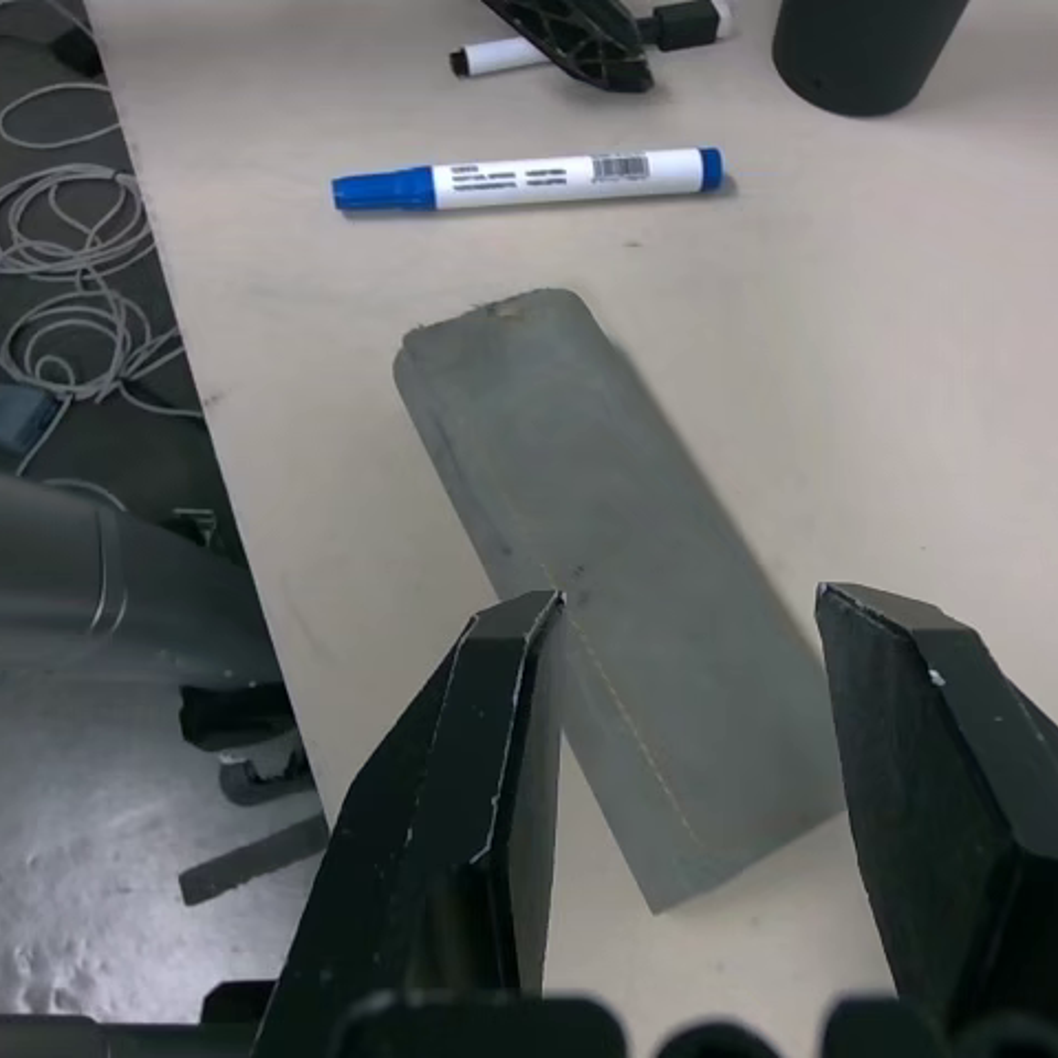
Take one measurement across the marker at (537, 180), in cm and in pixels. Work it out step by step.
Real size ≈ 12.1 cm
Edge pixels: (333, 194), (722, 168)
Size in the image = sqrt((722 - 333)^2 + (194 - 168)^2) = 390 px
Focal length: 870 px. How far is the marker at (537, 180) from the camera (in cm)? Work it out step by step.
Distance from the camera = focal length * real size / size in the image = 870 * 12.1 / 390 = 27.0 cm
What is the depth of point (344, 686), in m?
0.21
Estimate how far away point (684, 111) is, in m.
0.30
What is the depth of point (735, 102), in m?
0.31
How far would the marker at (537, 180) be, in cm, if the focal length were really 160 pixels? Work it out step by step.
Distance from the camera = focal length * real size / size in the image = 160 * 12.1 / 390 = 5.0 cm
